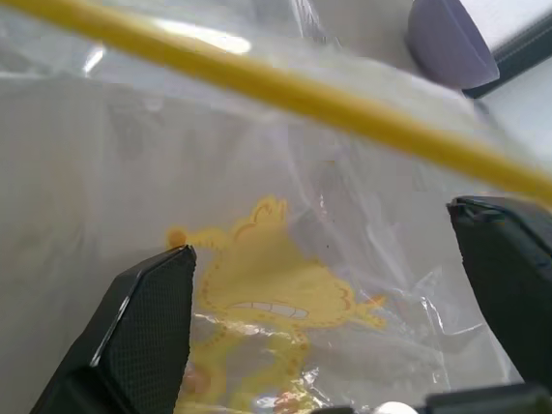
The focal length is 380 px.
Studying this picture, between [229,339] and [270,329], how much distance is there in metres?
0.018

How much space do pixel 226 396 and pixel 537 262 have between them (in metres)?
0.098

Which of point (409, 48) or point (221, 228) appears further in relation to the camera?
point (409, 48)

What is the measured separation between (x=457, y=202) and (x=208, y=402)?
0.306 ft

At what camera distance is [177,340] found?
8.9cm

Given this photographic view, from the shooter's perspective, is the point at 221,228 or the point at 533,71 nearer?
the point at 221,228

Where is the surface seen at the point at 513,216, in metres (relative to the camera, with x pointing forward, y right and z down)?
(0.073, 0.047, 0.002)

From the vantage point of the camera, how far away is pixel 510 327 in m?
0.074

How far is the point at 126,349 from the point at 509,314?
0.243 feet

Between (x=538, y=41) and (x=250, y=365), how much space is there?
70.0 centimetres

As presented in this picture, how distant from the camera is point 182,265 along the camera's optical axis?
10.0cm

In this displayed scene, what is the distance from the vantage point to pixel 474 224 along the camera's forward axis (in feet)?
0.281

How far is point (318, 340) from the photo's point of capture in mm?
152

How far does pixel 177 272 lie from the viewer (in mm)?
96

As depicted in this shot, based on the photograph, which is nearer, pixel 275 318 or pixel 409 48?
pixel 275 318

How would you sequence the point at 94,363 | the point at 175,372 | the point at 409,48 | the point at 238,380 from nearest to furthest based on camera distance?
the point at 94,363 < the point at 175,372 < the point at 238,380 < the point at 409,48

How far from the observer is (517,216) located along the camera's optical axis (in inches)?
2.86

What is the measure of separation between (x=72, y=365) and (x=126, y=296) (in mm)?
15

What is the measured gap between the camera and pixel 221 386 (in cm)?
12.2

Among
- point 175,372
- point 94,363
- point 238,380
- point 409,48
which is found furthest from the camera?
point 409,48

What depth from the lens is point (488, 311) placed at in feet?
0.271

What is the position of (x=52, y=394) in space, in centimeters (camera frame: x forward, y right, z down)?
(6.0, -3.5, 2.9)

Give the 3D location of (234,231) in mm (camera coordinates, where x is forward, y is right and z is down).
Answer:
(135, -14, 9)
